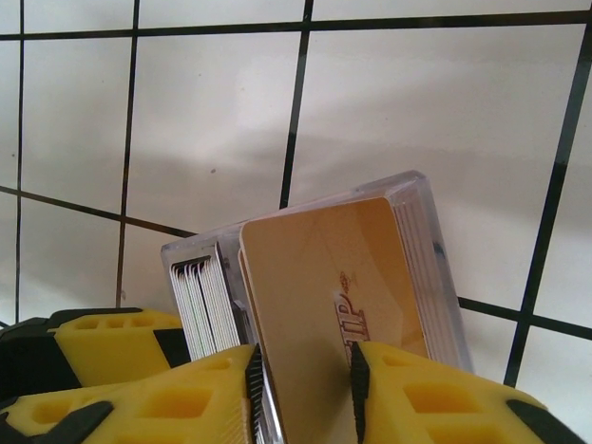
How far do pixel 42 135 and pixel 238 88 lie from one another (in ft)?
0.491

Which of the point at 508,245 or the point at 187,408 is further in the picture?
the point at 508,245

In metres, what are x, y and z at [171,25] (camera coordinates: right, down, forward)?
(-0.062, -0.098, 0.187)

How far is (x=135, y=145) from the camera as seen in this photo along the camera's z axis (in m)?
0.204

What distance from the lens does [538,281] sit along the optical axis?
128 millimetres

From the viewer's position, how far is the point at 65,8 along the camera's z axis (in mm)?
219

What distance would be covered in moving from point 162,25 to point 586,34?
18.0 cm

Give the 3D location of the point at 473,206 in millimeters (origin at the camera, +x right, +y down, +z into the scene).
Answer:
(64, -6, 135)

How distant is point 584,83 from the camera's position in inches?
4.65

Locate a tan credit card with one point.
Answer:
[327, 279]

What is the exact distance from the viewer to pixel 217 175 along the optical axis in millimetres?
182

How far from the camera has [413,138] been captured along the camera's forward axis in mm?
142

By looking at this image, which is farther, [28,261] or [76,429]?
[28,261]

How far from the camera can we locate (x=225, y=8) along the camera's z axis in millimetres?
173

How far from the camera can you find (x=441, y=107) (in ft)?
0.449

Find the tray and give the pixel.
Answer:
(422,196)

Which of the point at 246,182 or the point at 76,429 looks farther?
the point at 246,182

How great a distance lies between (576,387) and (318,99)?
14.1 centimetres
